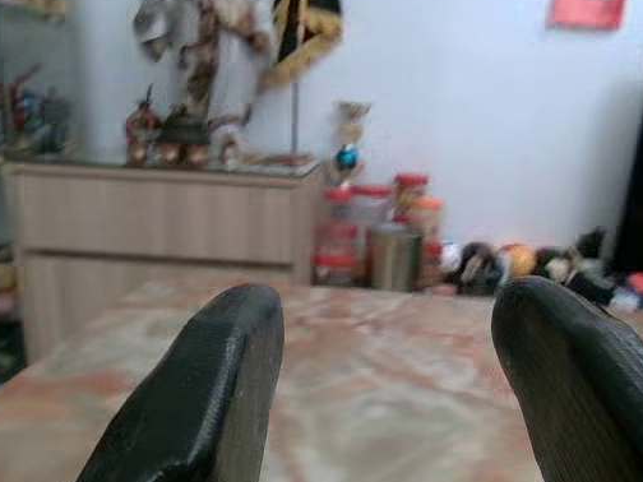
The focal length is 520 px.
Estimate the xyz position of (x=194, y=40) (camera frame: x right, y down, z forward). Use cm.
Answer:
(-29.5, -47.0, 125.0)

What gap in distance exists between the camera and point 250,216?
1.017 meters

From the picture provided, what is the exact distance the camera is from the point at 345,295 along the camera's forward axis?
856 mm

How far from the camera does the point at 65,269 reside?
3.528 feet

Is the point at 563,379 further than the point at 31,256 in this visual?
No

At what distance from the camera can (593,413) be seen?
0.064 m

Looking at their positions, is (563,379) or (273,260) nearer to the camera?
(563,379)

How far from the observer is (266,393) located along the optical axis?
0.293ft

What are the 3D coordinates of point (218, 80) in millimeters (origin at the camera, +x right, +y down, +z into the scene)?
(-245, -386, 1281)

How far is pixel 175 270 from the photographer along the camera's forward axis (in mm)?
1058

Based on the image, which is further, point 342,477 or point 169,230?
point 169,230

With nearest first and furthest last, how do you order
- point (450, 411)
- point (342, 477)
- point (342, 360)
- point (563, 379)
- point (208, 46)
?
point (563, 379) < point (342, 477) < point (450, 411) < point (342, 360) < point (208, 46)

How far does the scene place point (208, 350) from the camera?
0.072 metres

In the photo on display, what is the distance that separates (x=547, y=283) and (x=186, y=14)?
1315 mm

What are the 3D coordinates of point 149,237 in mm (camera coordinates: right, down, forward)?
(-336, -6, 1043)

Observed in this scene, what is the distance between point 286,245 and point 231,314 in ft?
3.097

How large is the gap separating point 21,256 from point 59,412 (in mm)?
702

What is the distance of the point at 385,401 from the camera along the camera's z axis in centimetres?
52.7

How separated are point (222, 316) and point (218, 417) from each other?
2.3cm

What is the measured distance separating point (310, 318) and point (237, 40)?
31.74 inches

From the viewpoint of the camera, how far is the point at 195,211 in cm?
102.3

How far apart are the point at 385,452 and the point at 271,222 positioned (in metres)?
0.635

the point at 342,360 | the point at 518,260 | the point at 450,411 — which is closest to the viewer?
the point at 450,411
